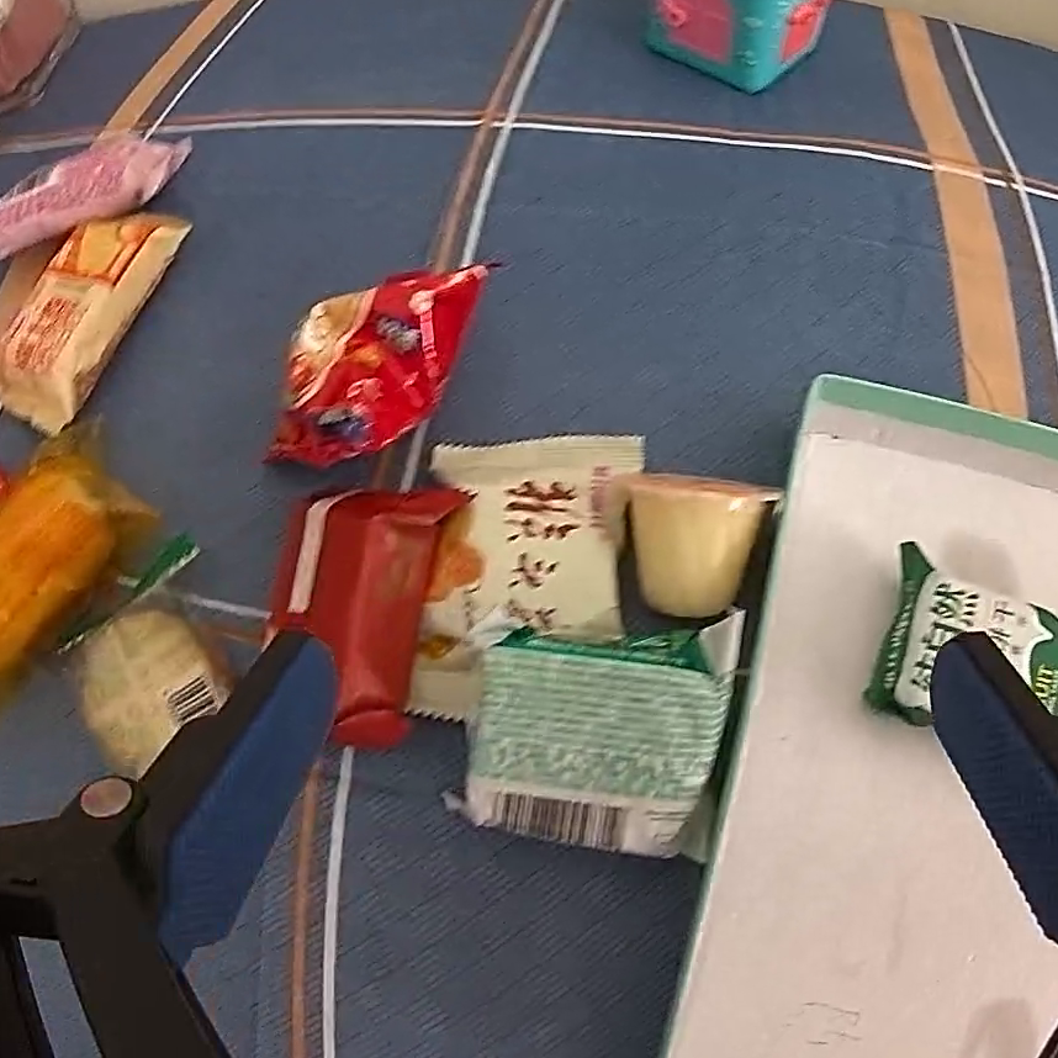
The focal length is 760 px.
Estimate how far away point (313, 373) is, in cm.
20.4
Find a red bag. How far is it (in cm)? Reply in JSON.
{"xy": [377, 364], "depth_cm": 21.1}
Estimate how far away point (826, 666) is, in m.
0.209
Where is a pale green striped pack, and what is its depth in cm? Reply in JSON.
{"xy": [594, 720], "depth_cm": 16.9}
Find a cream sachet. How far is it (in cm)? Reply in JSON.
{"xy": [538, 544], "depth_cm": 20.8}
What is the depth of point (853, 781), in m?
0.192
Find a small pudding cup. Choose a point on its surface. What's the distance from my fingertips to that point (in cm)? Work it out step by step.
Where the fingertips would meet: at (627, 626), depth ≈ 13.1 cm
Small pudding cup: at (694, 554), depth ≈ 20.2 cm
Forward = object depth - fingertip depth = 20.2 - 13.1 = 7.1 cm
Right of the fingertips ≈ 1.8 cm
Down from the fingertips ≈ -0.1 cm
Straight-line distance = √(forward² + right² + down²) = √(7.1² + 1.8² + (-0.1)²) = 7.3 cm
